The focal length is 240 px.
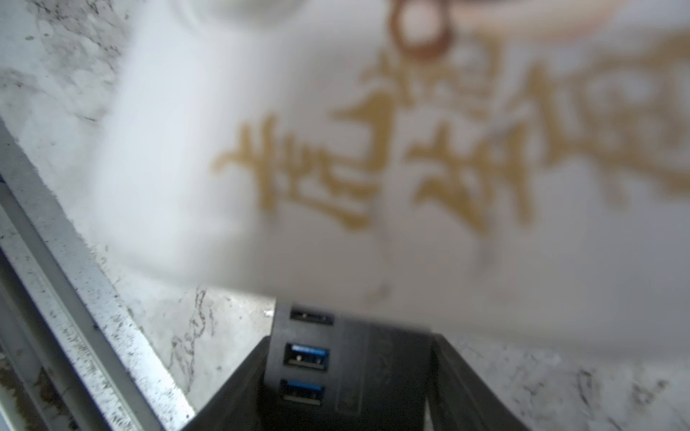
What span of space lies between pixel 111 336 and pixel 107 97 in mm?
114

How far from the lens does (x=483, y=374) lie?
9.8cm

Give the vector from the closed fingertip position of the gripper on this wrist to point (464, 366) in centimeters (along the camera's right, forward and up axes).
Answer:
(3.6, -2.0, 0.7)

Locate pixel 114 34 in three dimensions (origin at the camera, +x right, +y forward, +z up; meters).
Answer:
(-0.128, 0.132, 0.092)

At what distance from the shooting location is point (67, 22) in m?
0.134

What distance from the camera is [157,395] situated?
0.368ft

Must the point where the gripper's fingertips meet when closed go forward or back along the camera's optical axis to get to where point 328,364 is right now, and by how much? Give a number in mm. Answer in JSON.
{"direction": "back", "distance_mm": 26}

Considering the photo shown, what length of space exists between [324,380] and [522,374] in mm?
84

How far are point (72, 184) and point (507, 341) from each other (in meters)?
0.213

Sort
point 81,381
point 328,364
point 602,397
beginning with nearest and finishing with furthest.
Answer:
point 328,364, point 602,397, point 81,381

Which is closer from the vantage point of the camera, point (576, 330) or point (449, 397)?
point (449, 397)

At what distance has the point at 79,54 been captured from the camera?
13.1 centimetres

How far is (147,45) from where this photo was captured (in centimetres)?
13.0

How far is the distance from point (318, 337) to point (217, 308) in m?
0.060

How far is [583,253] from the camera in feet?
0.326

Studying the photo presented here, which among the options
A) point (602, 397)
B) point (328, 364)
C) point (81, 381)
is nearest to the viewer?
point (328, 364)

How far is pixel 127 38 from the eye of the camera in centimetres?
13.1

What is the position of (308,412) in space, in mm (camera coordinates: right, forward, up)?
(-11, 70, -53)

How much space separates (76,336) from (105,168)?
3.18 inches

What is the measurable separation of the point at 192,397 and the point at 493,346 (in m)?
0.127

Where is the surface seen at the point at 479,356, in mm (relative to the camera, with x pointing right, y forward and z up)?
(54, 99, -55)

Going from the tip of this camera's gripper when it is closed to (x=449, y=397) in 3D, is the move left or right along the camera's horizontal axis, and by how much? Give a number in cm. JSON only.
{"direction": "right", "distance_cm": 3.0}

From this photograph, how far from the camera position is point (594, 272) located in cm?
9.8

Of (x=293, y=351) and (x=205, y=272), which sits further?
(x=205, y=272)

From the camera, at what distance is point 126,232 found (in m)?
0.113

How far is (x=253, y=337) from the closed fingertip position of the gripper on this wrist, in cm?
4.2
